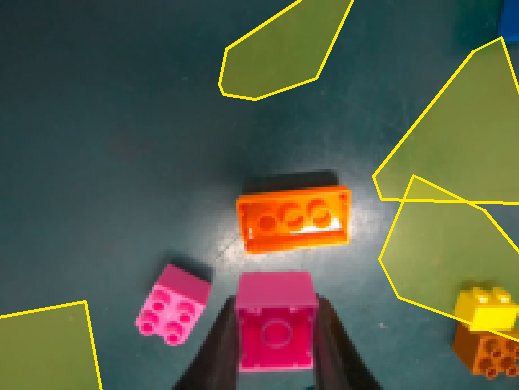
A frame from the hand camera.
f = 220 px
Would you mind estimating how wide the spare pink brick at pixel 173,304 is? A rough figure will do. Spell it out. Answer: Three centimetres
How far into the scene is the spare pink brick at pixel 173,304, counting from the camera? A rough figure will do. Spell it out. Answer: Thirteen centimetres
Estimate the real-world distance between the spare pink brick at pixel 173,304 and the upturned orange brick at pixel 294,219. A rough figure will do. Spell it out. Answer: Nine centimetres
